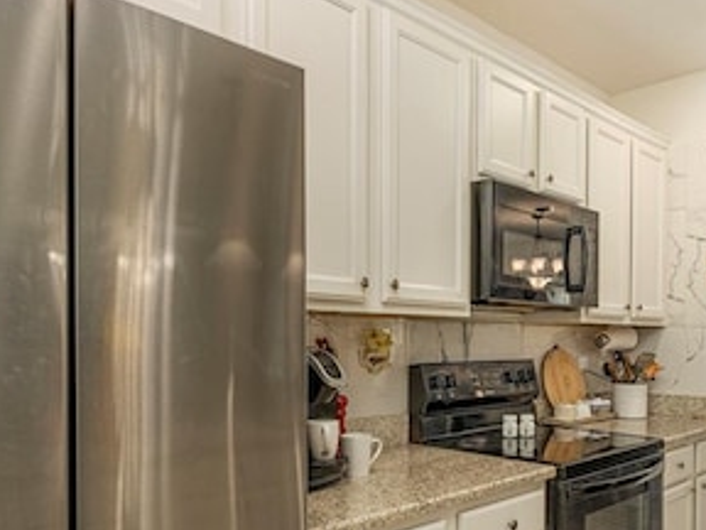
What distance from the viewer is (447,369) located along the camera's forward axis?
2506 millimetres

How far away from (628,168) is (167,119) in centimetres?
259

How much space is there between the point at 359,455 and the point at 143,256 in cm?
99

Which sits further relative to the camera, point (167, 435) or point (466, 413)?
point (466, 413)

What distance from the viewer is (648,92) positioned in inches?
142

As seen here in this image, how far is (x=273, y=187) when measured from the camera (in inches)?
48.1

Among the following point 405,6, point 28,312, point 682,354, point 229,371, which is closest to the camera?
point 28,312

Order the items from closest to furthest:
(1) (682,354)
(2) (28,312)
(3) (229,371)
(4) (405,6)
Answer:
(2) (28,312) → (3) (229,371) → (4) (405,6) → (1) (682,354)

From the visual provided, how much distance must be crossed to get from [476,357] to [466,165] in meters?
0.84

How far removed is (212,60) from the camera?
1163 millimetres

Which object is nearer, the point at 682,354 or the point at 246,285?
the point at 246,285

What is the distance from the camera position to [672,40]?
309 centimetres

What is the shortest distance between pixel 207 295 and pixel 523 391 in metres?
1.99

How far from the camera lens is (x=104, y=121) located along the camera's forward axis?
1.03m

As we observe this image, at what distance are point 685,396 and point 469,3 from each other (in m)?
2.14

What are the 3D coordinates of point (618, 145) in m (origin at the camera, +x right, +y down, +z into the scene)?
(1.23, -0.53, 3.08)

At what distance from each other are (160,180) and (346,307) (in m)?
0.92

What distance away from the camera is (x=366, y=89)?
6.62 feet

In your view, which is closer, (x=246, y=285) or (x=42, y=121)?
(x=42, y=121)

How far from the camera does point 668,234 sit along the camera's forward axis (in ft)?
11.1

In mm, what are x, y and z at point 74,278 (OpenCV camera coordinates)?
(-384, 26, 967)

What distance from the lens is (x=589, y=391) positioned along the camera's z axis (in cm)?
330

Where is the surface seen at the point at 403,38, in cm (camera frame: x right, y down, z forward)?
(16, -67, 214)
